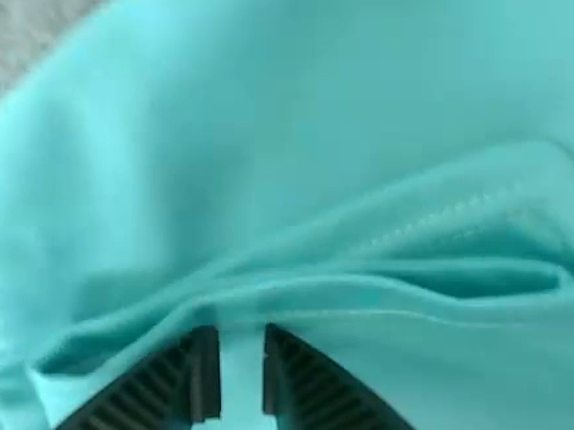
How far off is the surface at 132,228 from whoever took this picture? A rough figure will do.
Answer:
The camera is 0.12 meters from the surface at 132,228.
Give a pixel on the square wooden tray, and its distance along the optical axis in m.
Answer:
I don't see any square wooden tray in this image.
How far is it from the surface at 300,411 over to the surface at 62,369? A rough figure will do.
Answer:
~0.05 meters
